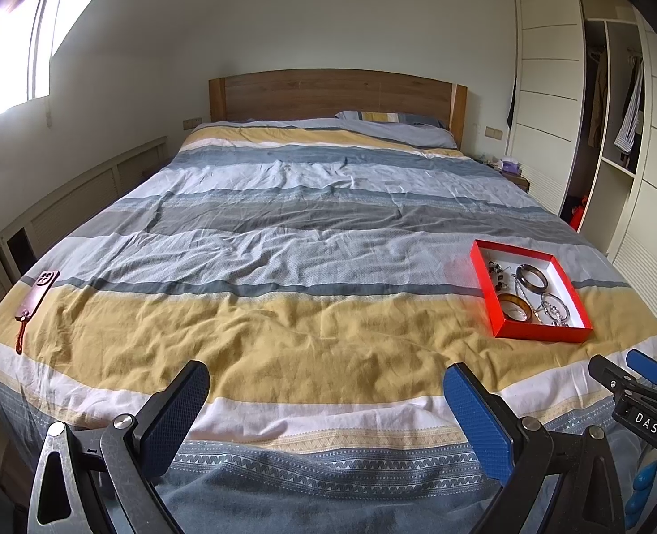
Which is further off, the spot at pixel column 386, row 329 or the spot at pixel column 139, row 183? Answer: the spot at pixel column 139, row 183
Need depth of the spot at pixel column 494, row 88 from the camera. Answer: 152.4 cm
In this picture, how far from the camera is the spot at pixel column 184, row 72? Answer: 146.4 cm
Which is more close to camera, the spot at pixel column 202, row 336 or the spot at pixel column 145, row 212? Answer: the spot at pixel column 202, row 336
